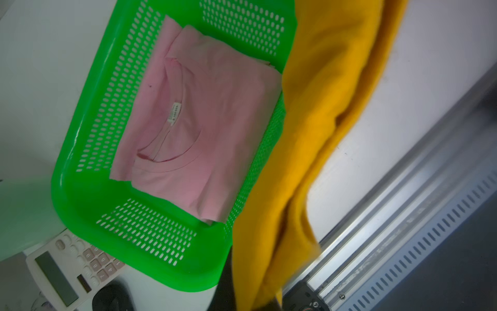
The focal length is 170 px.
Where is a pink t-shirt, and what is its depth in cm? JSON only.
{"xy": [207, 95], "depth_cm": 28.9}
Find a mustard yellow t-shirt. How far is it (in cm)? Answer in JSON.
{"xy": [345, 33], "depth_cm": 5.7}
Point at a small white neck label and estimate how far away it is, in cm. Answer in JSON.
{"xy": [176, 106], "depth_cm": 28.4}
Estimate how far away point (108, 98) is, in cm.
24.2
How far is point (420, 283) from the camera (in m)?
0.311
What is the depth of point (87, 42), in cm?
32.2
